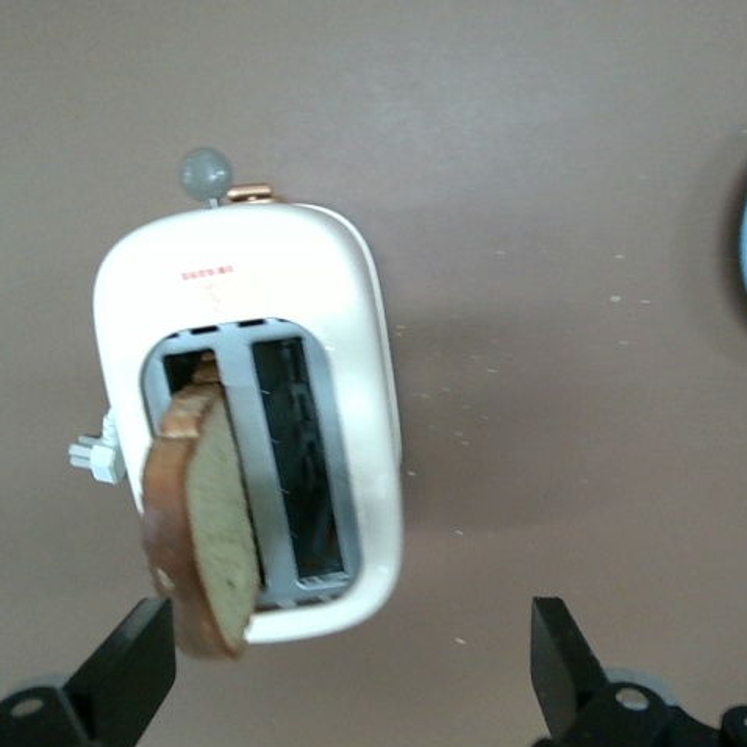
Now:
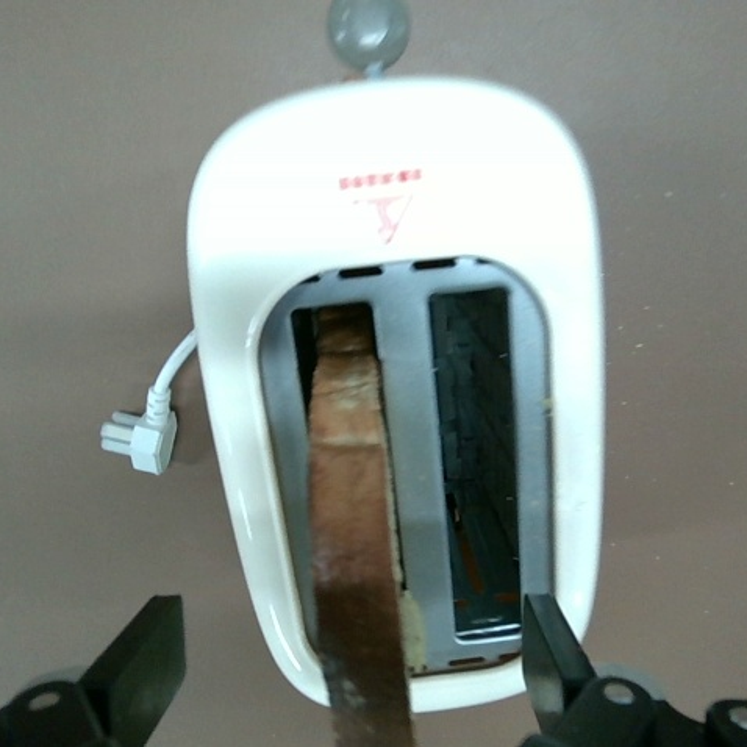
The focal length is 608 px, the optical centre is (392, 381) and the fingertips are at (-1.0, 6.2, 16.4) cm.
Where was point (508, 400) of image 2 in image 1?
[313, 412]
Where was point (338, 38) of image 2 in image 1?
[185, 182]
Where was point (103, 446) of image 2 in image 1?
[71, 462]
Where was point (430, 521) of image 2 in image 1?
[269, 498]
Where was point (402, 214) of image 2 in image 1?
[222, 293]
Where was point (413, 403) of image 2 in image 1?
[247, 415]
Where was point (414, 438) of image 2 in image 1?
[251, 438]
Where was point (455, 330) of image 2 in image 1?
[276, 366]
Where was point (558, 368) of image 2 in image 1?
[340, 388]
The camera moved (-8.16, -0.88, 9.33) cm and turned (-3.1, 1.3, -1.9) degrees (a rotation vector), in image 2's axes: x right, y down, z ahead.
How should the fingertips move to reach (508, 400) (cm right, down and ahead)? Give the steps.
In image 1: (313, 412)
Lens distortion: small
Corrected for the turn = (313, 412) rotated by (3.1, -1.3, 1.9) degrees = (299, 376)
Parallax in x = 299 − 508 = -209 px
Pixels from centre = 299 − 392 = -93 px
Depth = (focal length × move right − pixels from centre × move ahead) ÷ parallax = (608 × (-8.16) − (-93) × 9.33) ÷ (-209) = (-4961.28 − (-867.69)) ÷ (-209) = -4093.59 ÷ (-209) = 19.6 cm
Right of the camera = (x − centre x) × depth ÷ focal length = (508 − 392) × 19.6 ÷ 608 = 3.7 cm
Down from the camera = (y − centre y) × depth ÷ focal length = (400 − 381) × 19.6 ÷ 608 = 0.6 cm
From the fingertips = (right, down, depth) − fingertips = (3.7, 0.6, 19.6) − (-1.0, 6.2, 16.4) = (4.7, -5.6, 3.2) cm
Between the fingers? no
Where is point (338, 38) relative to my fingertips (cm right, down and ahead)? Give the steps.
In image 1: (185, 182)
Lens distortion: small
Corrected for the turn = (185, 182) rotated by (3.1, -1.3, 1.9) degrees = (173, 136)
Parallax in x = 173 − 338 = -165 px
Pixels from centre = 173 − 392 = -219 px
Depth = (focal length × move right − pixels from centre × move ahead) ÷ parallax = (608 × (-8.16) − (-219) × 9.33) ÷ (-165) = (-4961.28 − (-2043.27)) ÷ (-165) = -2918.01 ÷ (-165) = 17.7 cm
Right of the camera = (x − centre x) × depth ÷ focal length = (338 − 392) × 17.7 ÷ 608 = -1.6 cm
Down from the camera = (y − centre y) × depth ÷ focal length = (38 − 381) × 17.7 ÷ 608 = -10.0 cm
From the fingertips = (right, down, depth) − fingertips = (-1.6, -10.0, 17.7) − (-1.0, 6.2, 16.4) = (-0.6, -16.2, 1.3) cm
Between the fingers? no
